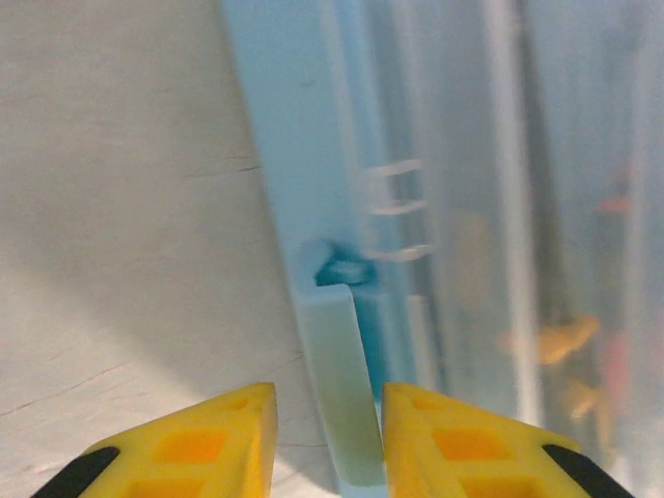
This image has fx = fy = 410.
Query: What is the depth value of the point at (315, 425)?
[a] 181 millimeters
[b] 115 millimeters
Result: [a] 181 millimeters
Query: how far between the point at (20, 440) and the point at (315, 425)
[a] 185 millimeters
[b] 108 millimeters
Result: [b] 108 millimeters
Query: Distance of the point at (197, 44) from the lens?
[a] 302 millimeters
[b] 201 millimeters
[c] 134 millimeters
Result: [c] 134 millimeters
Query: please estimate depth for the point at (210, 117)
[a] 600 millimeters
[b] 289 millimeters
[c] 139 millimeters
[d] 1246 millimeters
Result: [c] 139 millimeters
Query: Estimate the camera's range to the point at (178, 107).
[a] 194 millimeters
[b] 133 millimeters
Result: [b] 133 millimeters
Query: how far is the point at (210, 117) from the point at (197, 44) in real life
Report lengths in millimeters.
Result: 24 millimeters
